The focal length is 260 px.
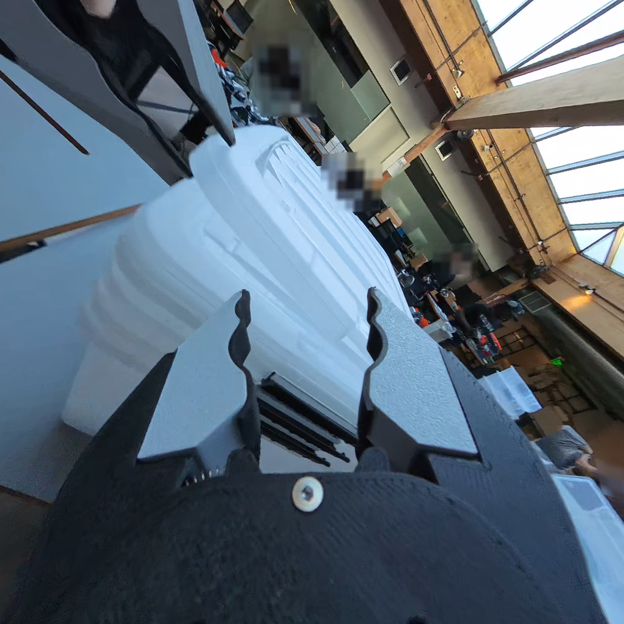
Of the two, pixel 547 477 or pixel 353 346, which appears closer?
pixel 547 477

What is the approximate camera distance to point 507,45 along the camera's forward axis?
4.96 m

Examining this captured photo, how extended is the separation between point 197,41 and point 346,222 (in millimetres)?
419

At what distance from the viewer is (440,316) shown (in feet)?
14.90

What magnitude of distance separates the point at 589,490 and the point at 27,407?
1497 mm

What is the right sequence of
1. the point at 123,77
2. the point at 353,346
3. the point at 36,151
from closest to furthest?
the point at 353,346 → the point at 36,151 → the point at 123,77

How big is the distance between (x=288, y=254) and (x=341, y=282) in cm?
6.3

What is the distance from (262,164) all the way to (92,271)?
51.7cm

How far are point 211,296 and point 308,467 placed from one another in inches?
11.76

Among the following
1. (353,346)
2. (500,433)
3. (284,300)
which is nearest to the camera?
(500,433)

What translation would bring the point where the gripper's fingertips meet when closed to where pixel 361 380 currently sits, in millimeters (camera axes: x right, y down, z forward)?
(44, 73, 74)

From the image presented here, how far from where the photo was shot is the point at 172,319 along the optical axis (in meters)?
0.17

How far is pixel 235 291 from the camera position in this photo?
0.530 feet

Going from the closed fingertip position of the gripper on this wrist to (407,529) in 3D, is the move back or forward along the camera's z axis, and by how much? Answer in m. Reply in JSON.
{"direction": "back", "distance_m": 0.108}

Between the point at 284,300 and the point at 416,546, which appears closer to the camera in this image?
the point at 416,546

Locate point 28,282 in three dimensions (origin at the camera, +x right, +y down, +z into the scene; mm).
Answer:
(-483, -51, 446)

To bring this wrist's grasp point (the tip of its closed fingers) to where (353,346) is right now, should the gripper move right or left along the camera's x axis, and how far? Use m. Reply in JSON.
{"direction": "right", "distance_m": 0.038}

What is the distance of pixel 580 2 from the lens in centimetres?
393.4

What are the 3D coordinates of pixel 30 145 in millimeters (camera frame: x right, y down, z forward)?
(-589, -348, 547)

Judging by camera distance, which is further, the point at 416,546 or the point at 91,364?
the point at 91,364

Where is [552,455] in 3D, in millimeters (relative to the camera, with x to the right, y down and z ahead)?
(1753, 1048, 1907)

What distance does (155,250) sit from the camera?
0.479 feet

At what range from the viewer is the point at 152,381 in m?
0.08

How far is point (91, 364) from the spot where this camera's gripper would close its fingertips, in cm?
23.1

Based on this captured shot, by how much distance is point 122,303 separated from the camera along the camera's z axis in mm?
168

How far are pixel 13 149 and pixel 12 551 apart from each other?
100.9cm

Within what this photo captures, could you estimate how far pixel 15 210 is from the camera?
1.519 feet
